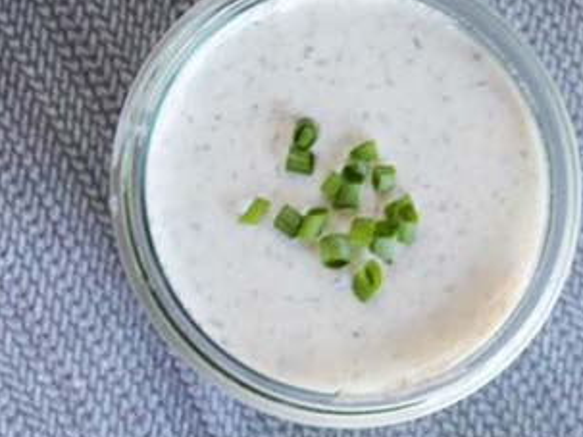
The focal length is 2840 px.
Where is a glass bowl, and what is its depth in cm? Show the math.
Pixel: (195, 334)
Endpoints: (137, 79), (553, 307)
Size in pixels = √((553 − 137)² + (307 − 79)²) = 474 px
Physical size ≈ 9.4 cm
Depth = focal length × physical size ÷ size in pixels = 2840 × 9.4 ÷ 474 = 56.3 cm
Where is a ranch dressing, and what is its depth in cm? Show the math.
Pixel: (349, 104)
Endpoints: (245, 12), (449, 366)
Size in pixels = √((449 − 245)² + (366 − 12)²) = 409 px
Physical size ≈ 8.1 cm
Depth = focal length × physical size ÷ size in pixels = 2840 × 8.1 ÷ 409 = 56.2 cm
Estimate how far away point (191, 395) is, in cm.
57.8
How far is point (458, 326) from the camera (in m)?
0.570
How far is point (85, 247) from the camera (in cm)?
57.6
